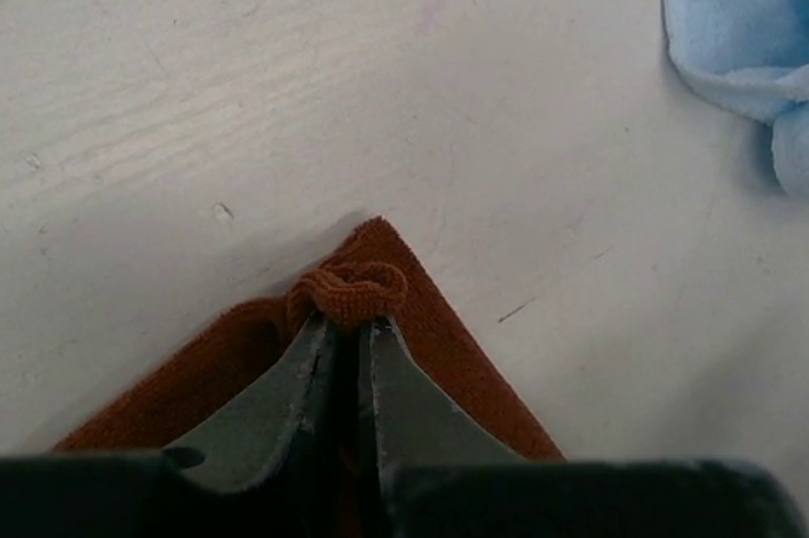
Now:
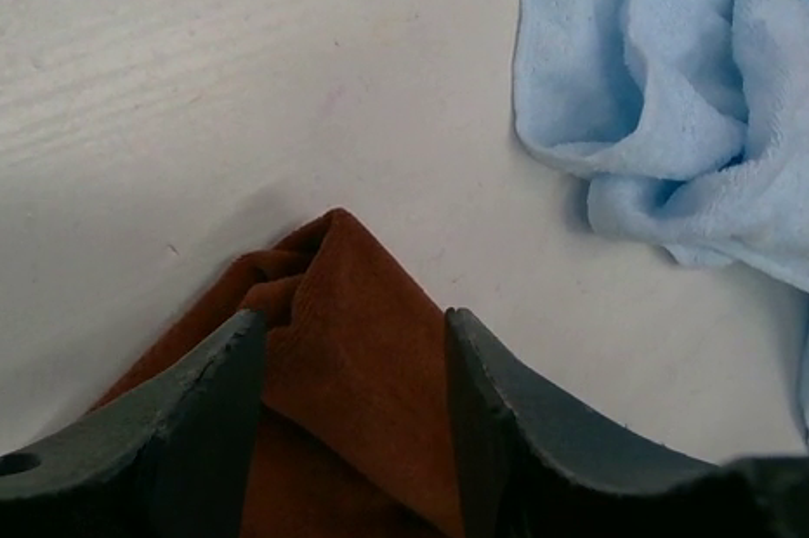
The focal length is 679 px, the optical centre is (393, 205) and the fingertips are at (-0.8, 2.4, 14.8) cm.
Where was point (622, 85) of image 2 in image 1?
out of view
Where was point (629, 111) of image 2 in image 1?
out of view
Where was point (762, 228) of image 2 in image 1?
out of view
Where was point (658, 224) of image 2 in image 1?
out of view
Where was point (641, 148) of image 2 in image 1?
out of view
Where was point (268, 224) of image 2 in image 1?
[352, 177]
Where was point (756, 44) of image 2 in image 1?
out of view
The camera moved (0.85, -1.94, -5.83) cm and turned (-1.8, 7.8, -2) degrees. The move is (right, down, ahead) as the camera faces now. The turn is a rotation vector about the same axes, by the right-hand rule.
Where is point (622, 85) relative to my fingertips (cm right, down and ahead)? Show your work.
In image 1: out of view, so can't triangulate
Depth ≈ 29.0 cm
Right of the camera = (x - centre x) × depth / focal length = (622 - 393) × 29.0 / 679 = 9.8 cm
Down from the camera = (y - centre y) × depth / focal length = (85 - 205) × 29.0 / 679 = -5.1 cm
Offset = (right, down, depth) - fingertips = (9.8, -5.1, 29.0) - (-0.8, 2.4, 14.8) = (10.6, -7.5, 14.2) cm
Between the fingers? no
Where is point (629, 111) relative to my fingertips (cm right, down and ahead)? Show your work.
In image 1: out of view, so can't triangulate
Depth ≈ 29.2 cm
Right of the camera = (x - centre x) × depth / focal length = (629 - 393) × 29.2 / 679 = 10.1 cm
Down from the camera = (y - centre y) × depth / focal length = (111 - 205) × 29.2 / 679 = -4.0 cm
Offset = (right, down, depth) - fingertips = (10.1, -4.0, 29.2) - (-0.8, 2.4, 14.8) = (10.9, -6.4, 14.4) cm
Between the fingers? no
